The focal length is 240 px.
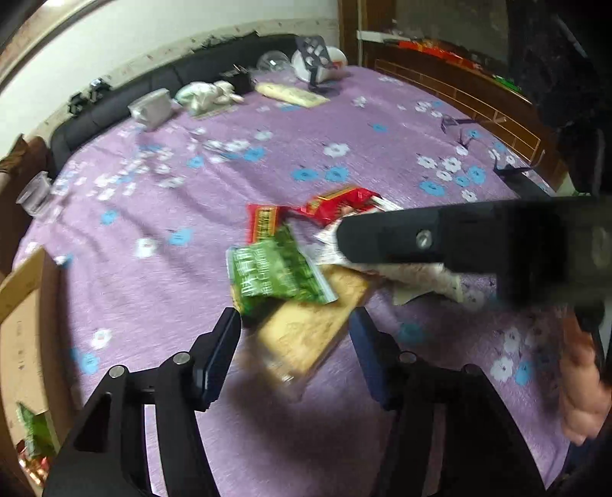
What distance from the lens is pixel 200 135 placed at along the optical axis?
0.284 m

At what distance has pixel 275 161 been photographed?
230mm

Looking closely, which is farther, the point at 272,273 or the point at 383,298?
the point at 383,298

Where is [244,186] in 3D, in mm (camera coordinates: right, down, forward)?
(-45, -58, 206)

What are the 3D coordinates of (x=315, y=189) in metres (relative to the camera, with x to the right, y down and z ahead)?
(0.018, -0.054, 0.201)

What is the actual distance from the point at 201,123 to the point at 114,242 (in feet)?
0.789

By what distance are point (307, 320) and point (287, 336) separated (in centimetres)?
1.4

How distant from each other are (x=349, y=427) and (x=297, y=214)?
0.476ft

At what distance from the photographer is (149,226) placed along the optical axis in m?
0.188

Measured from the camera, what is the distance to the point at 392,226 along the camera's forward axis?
0.074 m

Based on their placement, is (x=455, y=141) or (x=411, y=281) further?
(x=455, y=141)

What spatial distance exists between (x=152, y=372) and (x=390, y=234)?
0.331 ft

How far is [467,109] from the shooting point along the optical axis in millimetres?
609

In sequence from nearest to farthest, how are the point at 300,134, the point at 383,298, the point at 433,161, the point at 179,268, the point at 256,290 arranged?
1. the point at 256,290
2. the point at 383,298
3. the point at 179,268
4. the point at 433,161
5. the point at 300,134

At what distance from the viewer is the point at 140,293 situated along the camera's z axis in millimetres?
149

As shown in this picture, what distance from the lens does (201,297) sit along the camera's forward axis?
147mm

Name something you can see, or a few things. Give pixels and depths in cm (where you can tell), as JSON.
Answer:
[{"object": "cardboard box", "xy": [23, 324]}, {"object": "green pea packet", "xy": [272, 275], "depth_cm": 11.5}, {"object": "tan cracker packet", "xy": [306, 336], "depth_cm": 11.8}]

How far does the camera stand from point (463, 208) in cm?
5.1
